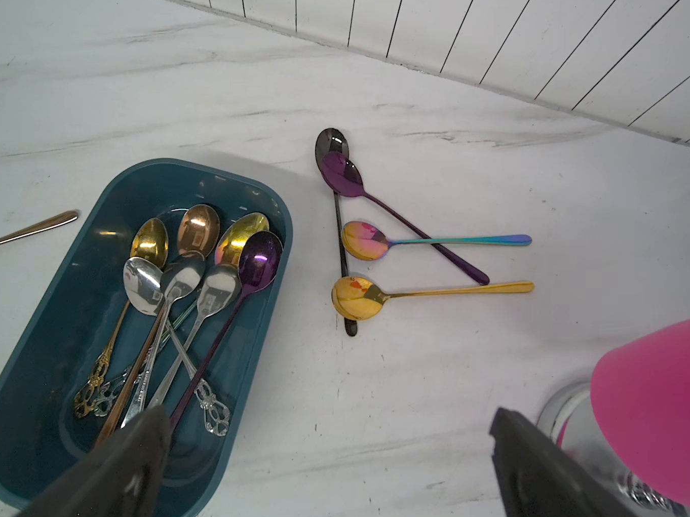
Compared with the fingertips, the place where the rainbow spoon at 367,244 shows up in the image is higher.
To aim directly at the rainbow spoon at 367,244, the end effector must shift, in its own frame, down.
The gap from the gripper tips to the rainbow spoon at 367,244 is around 246 mm.
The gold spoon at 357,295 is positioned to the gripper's right.
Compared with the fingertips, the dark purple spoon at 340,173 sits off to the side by 10 mm to the right.
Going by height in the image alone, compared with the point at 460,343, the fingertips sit lower.
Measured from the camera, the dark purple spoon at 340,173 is 362 mm away.
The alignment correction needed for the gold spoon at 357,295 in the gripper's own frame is 24 mm to the right and 96 mm down.
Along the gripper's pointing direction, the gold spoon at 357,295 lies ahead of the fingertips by 192 mm.
